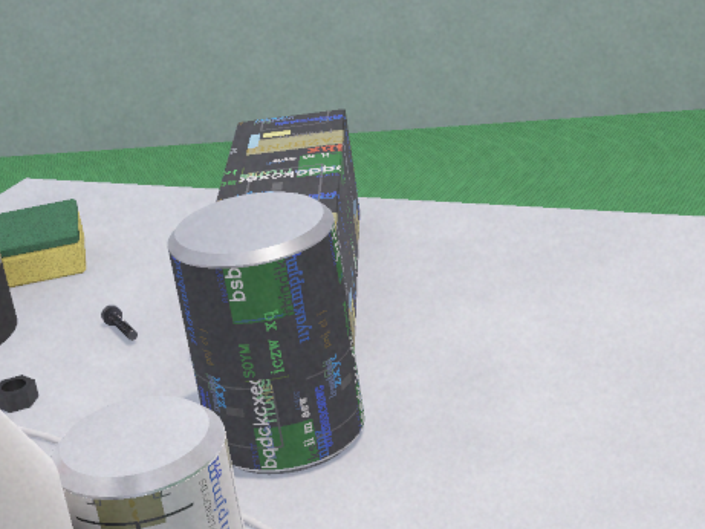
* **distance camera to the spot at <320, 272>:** 61.4 centimetres.
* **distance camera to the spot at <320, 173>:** 78.5 centimetres.
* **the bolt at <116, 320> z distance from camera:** 79.4 centimetres.
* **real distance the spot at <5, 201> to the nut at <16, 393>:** 32.2 centimetres.
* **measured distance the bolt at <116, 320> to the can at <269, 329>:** 20.9 centimetres.
